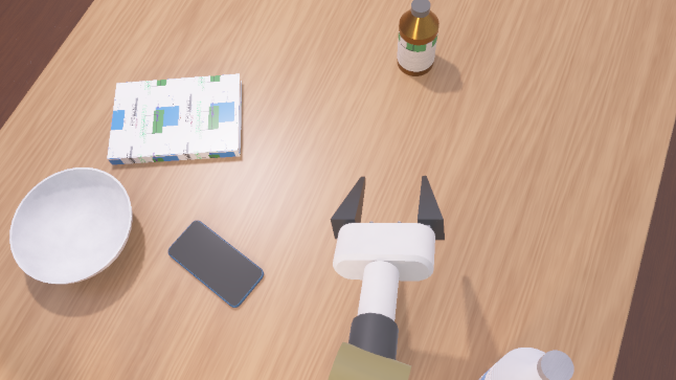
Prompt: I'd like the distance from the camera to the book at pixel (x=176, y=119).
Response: 1066 mm

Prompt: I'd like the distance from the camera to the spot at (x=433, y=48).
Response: 1052 mm

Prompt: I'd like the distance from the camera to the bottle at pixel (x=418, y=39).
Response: 1008 mm

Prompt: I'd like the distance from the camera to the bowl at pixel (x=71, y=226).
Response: 1016 mm

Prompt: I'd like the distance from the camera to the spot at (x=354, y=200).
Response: 816 mm

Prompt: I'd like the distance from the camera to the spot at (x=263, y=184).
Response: 1033 mm

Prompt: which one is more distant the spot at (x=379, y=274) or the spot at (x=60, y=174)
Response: the spot at (x=60, y=174)

